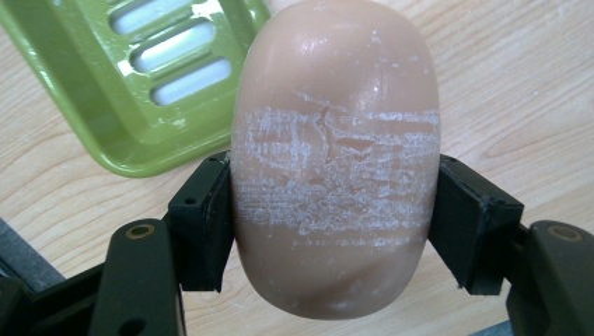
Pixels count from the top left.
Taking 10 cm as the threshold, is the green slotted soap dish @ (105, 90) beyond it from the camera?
yep

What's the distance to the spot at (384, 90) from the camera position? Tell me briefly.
6.5 cm, roughly.

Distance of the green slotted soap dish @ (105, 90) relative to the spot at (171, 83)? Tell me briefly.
Approximately 2.9 cm.

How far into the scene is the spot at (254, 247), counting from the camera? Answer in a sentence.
It's 7.5 cm away.

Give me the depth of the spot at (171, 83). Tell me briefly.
Depth: 14.7 cm.

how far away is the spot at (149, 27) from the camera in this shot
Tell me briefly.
13.8 cm, roughly.

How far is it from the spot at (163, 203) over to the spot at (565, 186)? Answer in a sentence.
I'd say 23.4 cm.

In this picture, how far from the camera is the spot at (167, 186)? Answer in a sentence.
I'd estimate 17.5 cm.

